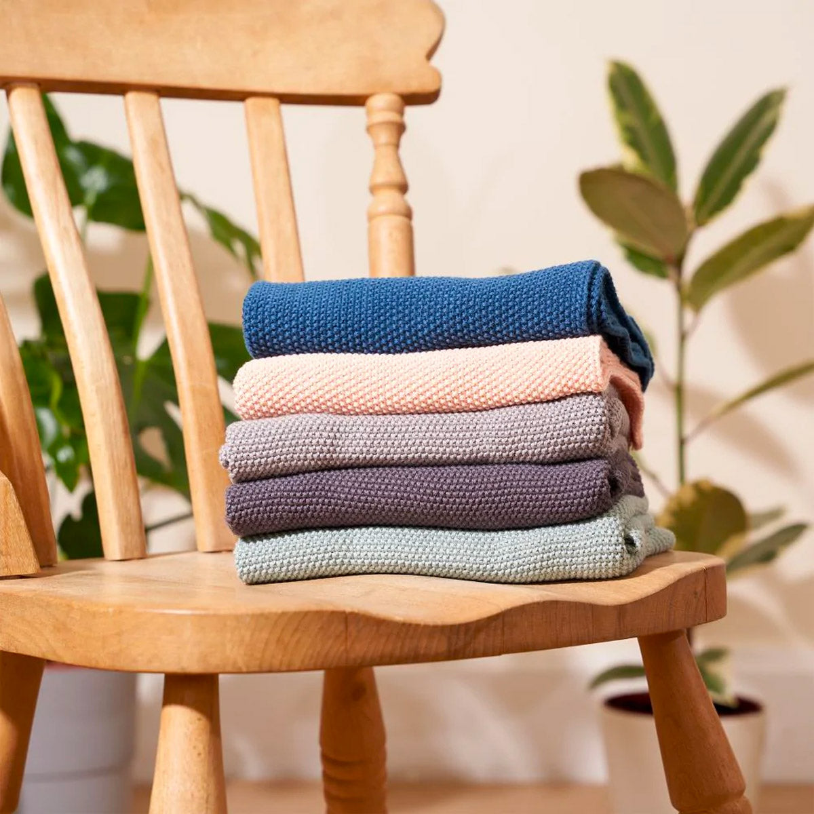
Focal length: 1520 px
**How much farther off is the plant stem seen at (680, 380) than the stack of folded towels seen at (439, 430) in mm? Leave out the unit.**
561

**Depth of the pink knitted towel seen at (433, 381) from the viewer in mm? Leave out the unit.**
851

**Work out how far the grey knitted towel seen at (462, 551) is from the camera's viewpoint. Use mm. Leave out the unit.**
831

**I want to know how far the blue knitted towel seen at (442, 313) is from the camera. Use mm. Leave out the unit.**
862

